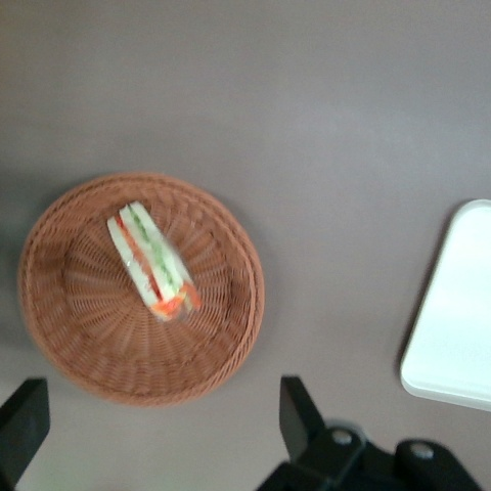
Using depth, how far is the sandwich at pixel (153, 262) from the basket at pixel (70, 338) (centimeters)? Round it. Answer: My estimate is 19cm.
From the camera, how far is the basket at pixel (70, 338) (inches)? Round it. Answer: The basket at pixel (70, 338) sits about 20in away.
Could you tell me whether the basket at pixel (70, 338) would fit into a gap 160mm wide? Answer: nope
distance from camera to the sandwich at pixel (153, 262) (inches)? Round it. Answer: Maybe 16in.
